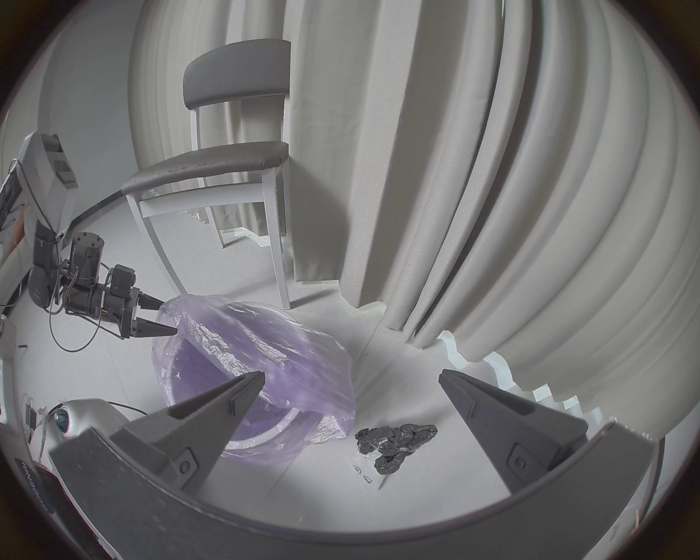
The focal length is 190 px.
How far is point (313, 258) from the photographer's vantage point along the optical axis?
593 mm

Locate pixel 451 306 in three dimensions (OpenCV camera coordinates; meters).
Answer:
(0.230, 0.058, 0.390)

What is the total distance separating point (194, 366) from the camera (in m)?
0.232

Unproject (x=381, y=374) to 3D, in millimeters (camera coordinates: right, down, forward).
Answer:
(87, 253, 475)

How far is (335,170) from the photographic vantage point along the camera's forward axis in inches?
16.31

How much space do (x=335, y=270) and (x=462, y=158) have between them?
497mm

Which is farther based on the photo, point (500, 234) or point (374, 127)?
point (374, 127)

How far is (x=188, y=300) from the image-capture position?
9.16 inches

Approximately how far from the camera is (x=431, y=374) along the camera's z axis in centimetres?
48.4

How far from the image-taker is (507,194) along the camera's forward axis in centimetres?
22.3

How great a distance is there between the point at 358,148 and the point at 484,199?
0.288m

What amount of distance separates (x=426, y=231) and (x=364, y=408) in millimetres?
427

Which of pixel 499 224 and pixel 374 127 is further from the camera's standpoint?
pixel 374 127

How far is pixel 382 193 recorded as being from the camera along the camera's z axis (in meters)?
0.345

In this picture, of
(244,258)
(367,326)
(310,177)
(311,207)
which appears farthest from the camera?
(244,258)

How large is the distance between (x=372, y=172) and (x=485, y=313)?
0.445 meters

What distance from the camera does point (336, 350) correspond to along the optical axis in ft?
0.842

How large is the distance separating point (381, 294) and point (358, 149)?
0.418m

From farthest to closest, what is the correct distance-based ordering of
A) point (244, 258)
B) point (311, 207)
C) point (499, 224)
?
point (244, 258)
point (311, 207)
point (499, 224)

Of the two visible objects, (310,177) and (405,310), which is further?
(405,310)

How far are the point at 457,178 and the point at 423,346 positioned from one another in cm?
44.3

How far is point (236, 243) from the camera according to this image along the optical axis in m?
0.792

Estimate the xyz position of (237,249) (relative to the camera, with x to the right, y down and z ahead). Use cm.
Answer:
(-50.6, -14.2, 76.9)
